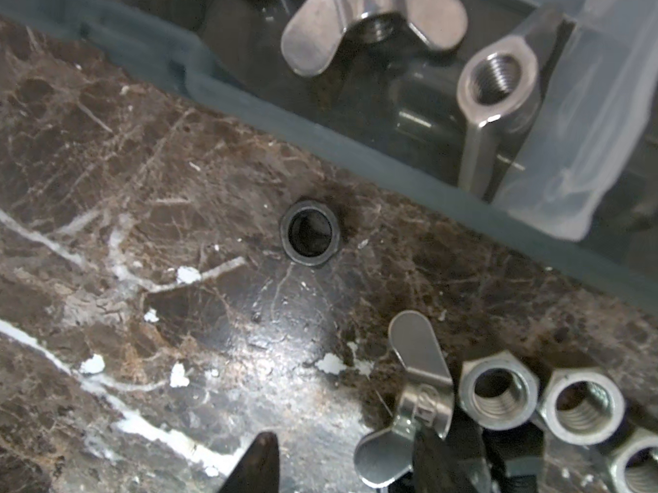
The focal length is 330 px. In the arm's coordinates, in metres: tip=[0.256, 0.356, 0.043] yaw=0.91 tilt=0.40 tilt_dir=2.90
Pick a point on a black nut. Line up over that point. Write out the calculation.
Black nut: at (310, 229)
Where the gripper would land: (357, 394)
Error right in the image: about -0.016 m
Error up in the image: about 0.058 m
Image right, in the arm's axes = (cos(yaw), sin(yaw)) = (cos(0.91), sin(0.91)) = (0.614, 0.790)
Image up, in the arm's axes = (-sin(yaw), cos(yaw)) = (-0.790, 0.614)
Move = error right * image right + error up * image up = -0.016 * (0.614, 0.790) + 0.058 * (-0.790, 0.614) = (-0.056, 0.023) m
New position = tip + move = (0.256, 0.356) + (-0.056, 0.023) = (0.200, 0.379) m
Length of the move = sqrt((-0.056)^2 + 0.023^2) = 0.061 m
Lined up before the move (within 0.02 m)? 0.061 >= 0.02, so no
